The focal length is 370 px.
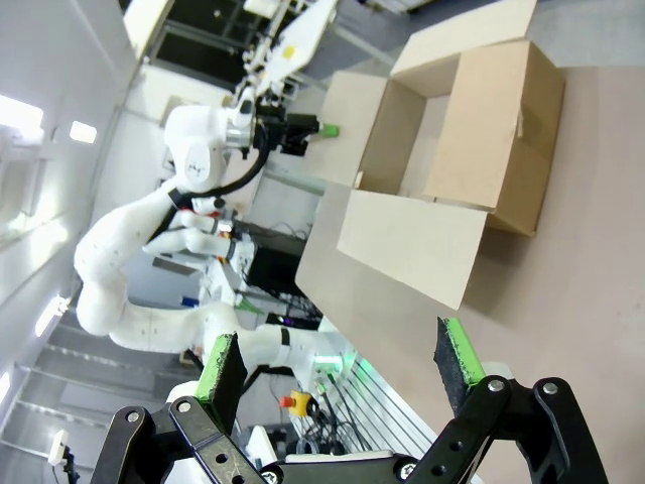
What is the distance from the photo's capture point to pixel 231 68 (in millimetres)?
5299

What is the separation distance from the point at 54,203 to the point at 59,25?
203.0 centimetres

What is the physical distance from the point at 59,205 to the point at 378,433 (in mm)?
4176

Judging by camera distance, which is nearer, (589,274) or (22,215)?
(589,274)

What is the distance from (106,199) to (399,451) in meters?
5.574

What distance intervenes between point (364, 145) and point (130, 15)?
5.106 metres

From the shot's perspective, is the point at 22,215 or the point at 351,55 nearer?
the point at 22,215

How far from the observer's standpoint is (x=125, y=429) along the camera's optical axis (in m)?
0.088

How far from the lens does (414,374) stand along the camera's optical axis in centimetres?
58.2

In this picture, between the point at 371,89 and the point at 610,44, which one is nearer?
the point at 371,89

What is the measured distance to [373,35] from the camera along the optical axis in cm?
301.6

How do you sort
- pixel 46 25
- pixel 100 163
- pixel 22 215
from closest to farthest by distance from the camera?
pixel 46 25 < pixel 22 215 < pixel 100 163

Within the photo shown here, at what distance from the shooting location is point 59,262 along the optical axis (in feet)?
12.833

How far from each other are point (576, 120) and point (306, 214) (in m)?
2.858

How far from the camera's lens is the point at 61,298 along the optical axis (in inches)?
165.90

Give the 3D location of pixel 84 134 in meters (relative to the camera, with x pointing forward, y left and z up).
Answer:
(3.494, 2.766, 1.334)

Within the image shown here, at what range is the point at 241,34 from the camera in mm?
5117

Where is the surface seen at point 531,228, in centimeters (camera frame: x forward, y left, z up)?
(43.6, -27.7, 2.8)

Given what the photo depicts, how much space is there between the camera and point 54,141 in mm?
2723

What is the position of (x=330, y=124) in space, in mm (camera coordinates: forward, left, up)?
(734, -14, 259)

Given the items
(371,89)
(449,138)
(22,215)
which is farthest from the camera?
(22,215)

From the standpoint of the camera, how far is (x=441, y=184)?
1.576 feet

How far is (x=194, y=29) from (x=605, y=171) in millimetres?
6050
